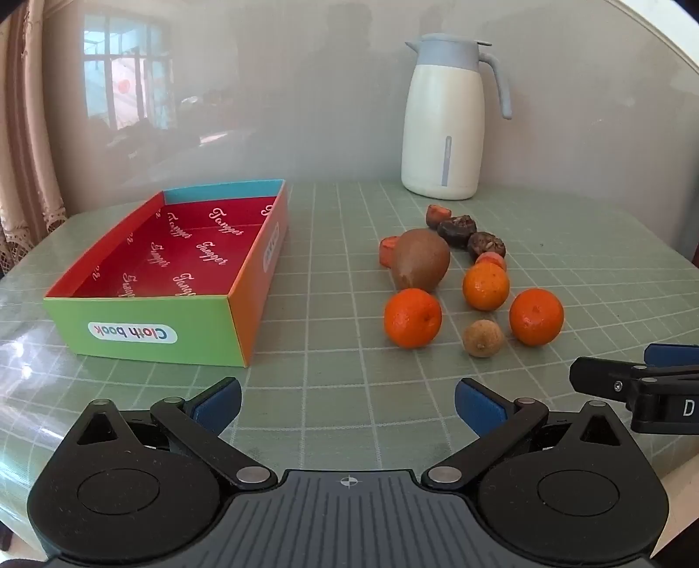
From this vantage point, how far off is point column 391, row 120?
Maybe 503 mm.

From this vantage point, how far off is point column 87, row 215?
Maybe 473 mm.

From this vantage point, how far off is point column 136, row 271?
Maybe 291 mm.

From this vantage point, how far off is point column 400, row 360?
Maybe 208 mm.

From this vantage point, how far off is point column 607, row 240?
Maybe 387 mm.

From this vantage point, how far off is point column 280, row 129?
Maybe 503 mm.

